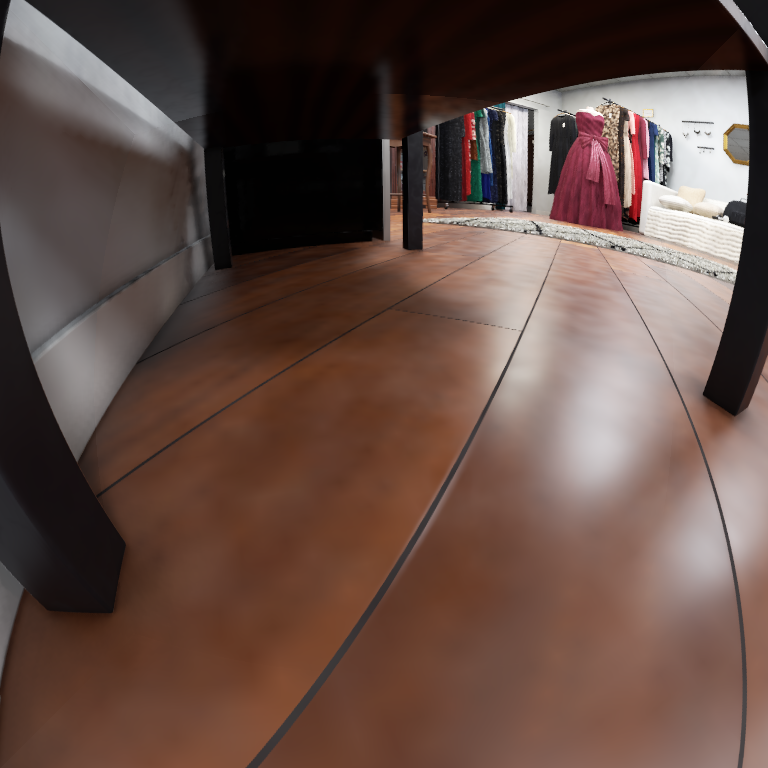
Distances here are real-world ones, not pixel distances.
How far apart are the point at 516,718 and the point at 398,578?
0.230 ft

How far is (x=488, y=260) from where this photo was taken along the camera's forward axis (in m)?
0.75

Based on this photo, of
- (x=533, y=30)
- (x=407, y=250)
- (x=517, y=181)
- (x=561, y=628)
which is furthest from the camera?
(x=517, y=181)

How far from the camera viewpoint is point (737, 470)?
6.19 inches

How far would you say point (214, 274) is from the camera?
69.8 centimetres

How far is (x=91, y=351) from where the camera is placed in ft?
0.71

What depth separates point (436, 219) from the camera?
1.86 meters

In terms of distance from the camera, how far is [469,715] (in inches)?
3.11

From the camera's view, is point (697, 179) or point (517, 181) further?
point (517, 181)

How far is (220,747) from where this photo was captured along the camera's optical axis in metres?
0.07

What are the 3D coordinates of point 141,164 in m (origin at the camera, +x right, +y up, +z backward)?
(-0.306, 0.277, -0.337)

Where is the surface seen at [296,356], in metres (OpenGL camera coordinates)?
(-0.076, 0.024, -0.312)

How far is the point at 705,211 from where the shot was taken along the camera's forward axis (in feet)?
8.74

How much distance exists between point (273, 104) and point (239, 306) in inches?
11.49

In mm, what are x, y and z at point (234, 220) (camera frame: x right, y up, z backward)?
(-411, 450, -890)

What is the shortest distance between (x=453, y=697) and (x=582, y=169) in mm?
4219

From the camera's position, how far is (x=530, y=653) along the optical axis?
0.315 feet

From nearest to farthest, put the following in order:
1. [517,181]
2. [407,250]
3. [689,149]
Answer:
[407,250] → [689,149] → [517,181]

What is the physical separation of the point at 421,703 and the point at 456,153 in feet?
17.35

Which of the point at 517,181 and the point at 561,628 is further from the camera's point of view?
the point at 517,181

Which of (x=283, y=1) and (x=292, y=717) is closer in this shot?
(x=292, y=717)

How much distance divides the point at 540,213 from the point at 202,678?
7.07 meters

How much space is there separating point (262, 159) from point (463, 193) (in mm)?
4353
